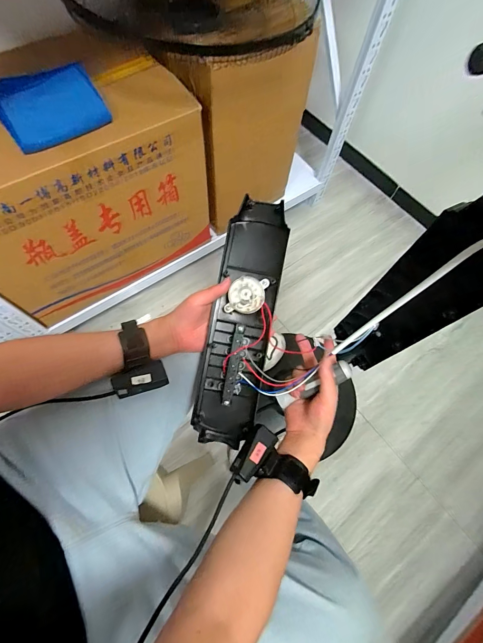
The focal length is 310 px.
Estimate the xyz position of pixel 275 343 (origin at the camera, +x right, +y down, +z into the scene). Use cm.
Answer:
(11.0, 6.9, 98.0)

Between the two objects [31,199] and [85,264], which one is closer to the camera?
[31,199]

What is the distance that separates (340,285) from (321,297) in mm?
93

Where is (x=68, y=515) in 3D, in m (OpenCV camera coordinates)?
(-0.212, 0.237, 0.376)

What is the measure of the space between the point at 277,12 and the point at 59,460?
0.95 metres

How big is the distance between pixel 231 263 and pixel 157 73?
1.789 ft

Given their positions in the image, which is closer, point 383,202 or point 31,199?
point 31,199

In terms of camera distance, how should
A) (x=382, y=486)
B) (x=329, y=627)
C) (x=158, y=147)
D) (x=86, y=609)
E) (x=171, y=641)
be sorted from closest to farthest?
1. (x=171, y=641)
2. (x=86, y=609)
3. (x=329, y=627)
4. (x=158, y=147)
5. (x=382, y=486)

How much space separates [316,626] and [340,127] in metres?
1.24

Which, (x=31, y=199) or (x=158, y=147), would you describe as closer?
(x=31, y=199)

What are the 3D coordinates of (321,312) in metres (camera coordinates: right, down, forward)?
(0.306, -0.035, 1.174)

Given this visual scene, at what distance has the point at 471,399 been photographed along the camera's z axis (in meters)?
1.13

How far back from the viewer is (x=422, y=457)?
3.338ft

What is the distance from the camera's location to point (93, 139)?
0.60 meters

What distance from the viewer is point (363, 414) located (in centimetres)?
104.0

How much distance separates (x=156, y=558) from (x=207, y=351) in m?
0.27

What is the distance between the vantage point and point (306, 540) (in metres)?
0.50

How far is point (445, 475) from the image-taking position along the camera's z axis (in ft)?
3.31

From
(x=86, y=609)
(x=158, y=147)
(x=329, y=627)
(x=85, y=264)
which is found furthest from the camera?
(x=85, y=264)

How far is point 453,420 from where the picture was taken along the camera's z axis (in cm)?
108.1

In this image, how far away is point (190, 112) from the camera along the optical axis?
0.65m

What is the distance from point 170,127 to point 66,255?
388mm

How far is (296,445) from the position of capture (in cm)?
41.8
